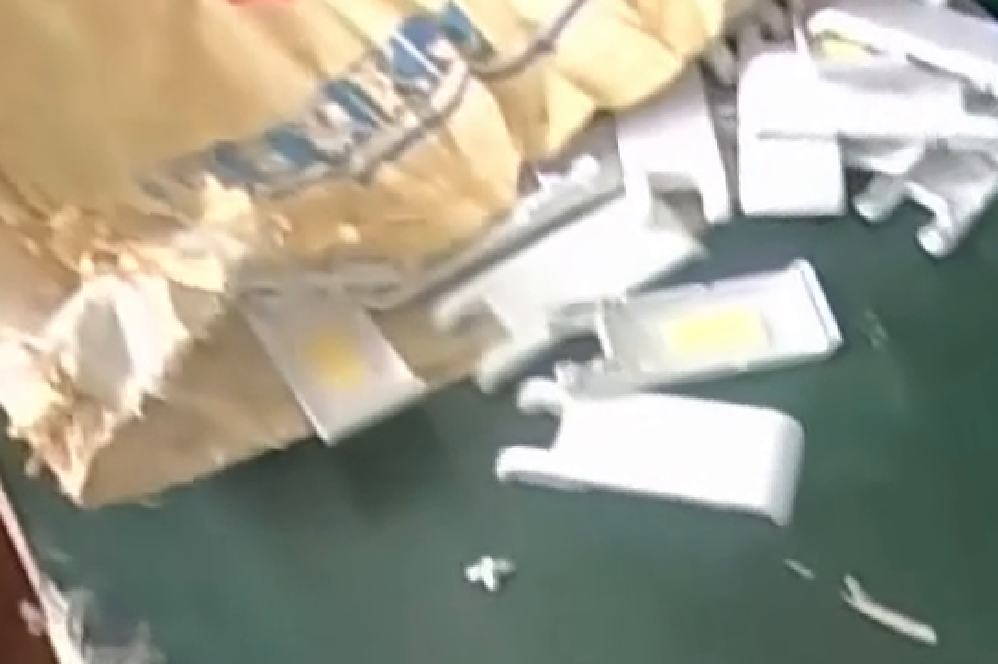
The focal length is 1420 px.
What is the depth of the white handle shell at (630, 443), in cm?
49.9
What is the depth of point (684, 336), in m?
0.51
